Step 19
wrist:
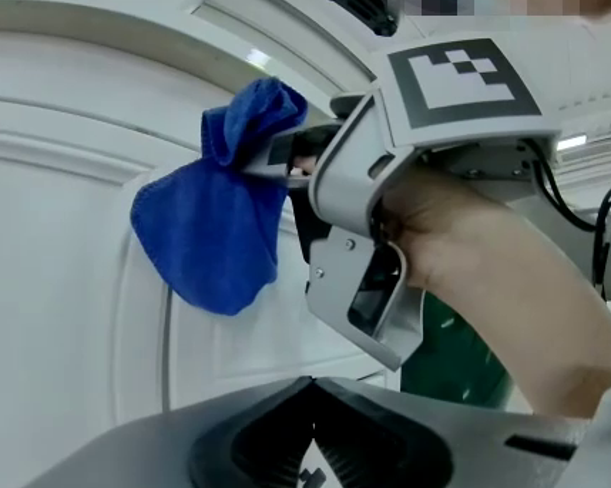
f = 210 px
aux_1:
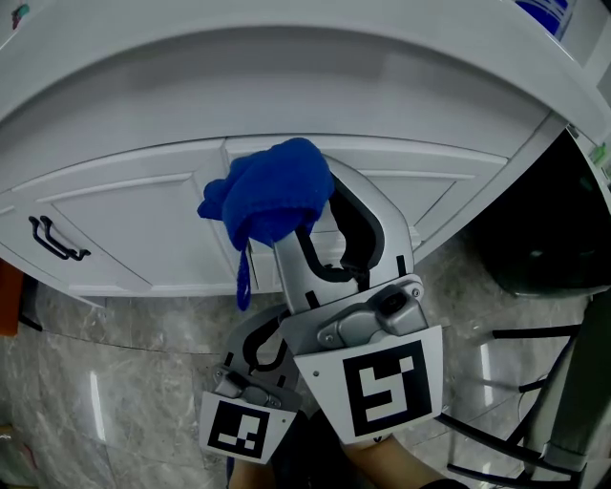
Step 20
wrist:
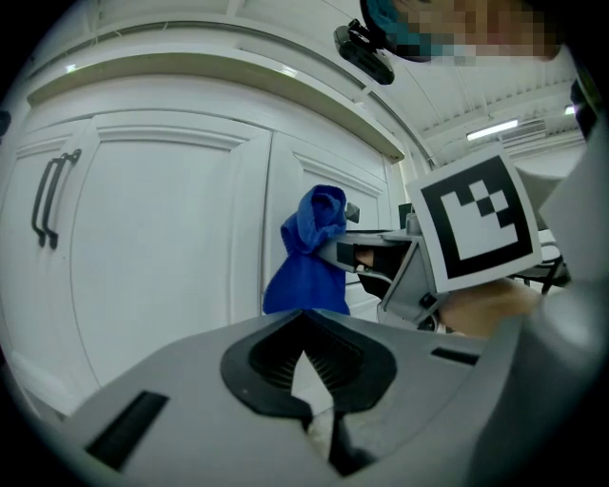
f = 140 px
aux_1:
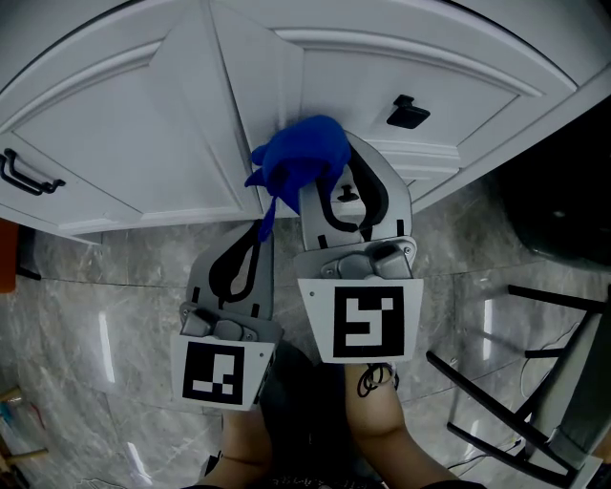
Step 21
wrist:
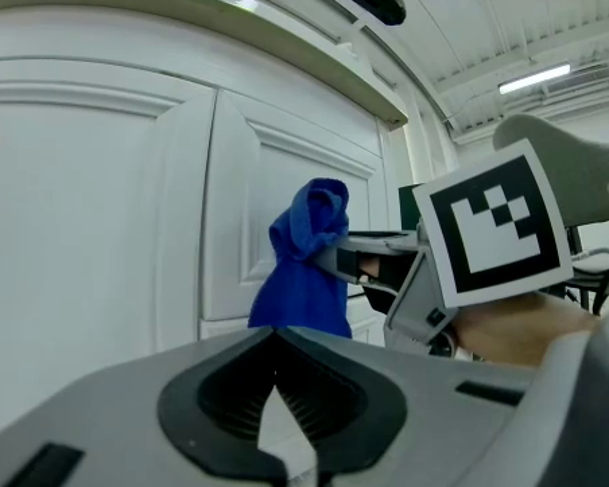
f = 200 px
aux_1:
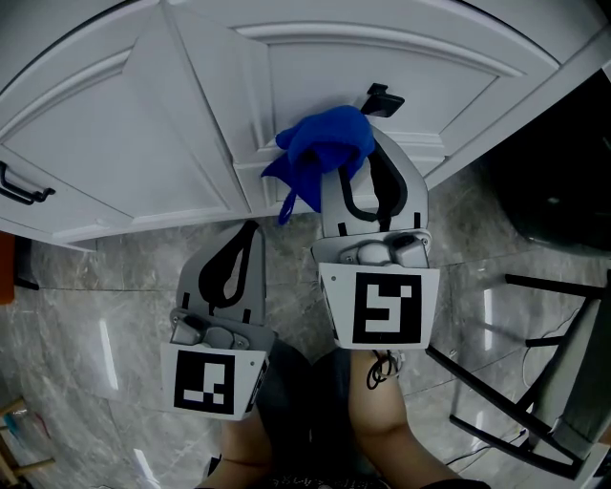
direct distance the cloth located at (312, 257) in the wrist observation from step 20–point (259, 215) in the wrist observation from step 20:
8.1 cm.
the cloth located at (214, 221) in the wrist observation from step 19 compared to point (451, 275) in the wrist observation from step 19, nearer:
Point (451, 275) in the wrist observation from step 19.
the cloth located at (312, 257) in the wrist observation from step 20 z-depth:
14.3 cm.
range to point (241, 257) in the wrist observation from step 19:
14.6 cm.
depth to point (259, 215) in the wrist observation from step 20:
16.5 cm.
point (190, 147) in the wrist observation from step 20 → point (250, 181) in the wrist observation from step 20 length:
8.9 cm.
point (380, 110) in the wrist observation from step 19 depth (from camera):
7.6 cm.
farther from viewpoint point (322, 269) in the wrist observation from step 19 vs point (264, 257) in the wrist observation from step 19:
Point (264, 257) in the wrist observation from step 19.
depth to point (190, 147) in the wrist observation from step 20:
12.9 cm.
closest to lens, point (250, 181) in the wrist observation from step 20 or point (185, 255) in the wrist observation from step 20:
Point (185, 255) in the wrist observation from step 20.
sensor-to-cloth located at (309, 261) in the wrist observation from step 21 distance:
17.4 cm.
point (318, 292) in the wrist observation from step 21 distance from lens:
17.5 cm.
